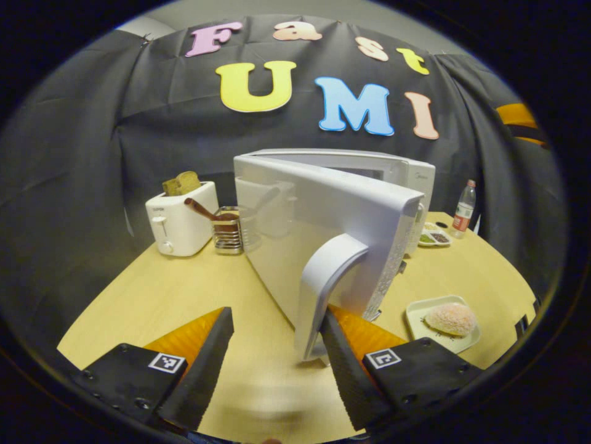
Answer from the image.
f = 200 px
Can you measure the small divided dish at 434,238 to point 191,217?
749 millimetres.
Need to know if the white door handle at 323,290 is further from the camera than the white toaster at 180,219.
No.
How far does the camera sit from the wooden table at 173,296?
316 millimetres.
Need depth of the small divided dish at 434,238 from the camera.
554 millimetres.
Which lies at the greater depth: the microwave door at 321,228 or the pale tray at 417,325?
The pale tray.
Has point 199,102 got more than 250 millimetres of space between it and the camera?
Yes.
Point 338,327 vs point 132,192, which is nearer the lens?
Point 338,327.
